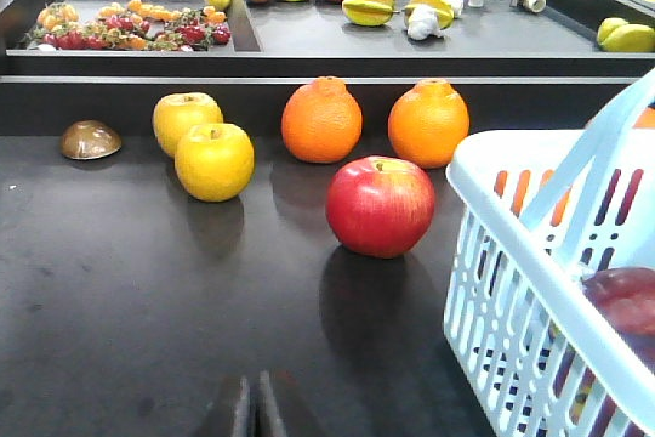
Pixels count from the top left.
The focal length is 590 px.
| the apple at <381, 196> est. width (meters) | 0.094 |
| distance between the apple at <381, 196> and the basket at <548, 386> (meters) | 0.241 |
